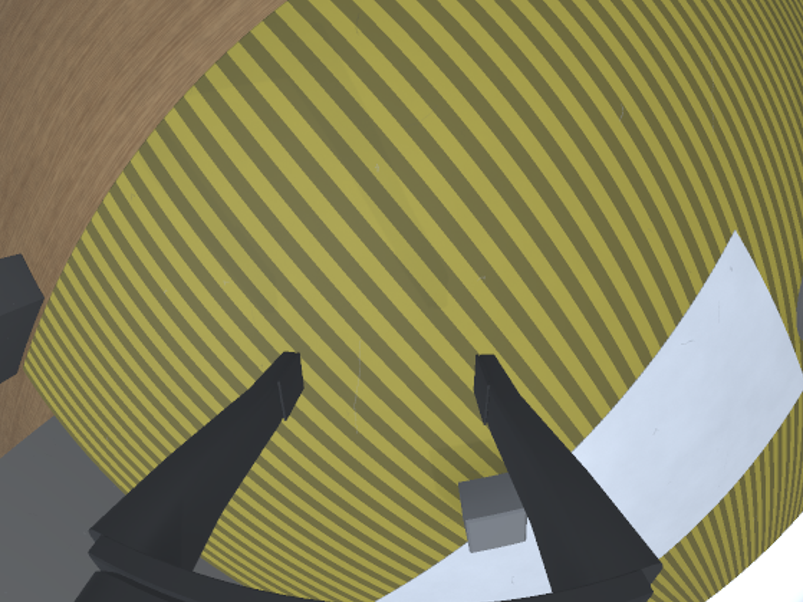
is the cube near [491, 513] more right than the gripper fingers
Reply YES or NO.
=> YES
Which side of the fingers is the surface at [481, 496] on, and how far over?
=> 4.5cm to the right
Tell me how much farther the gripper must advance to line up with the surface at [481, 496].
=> 1.3cm
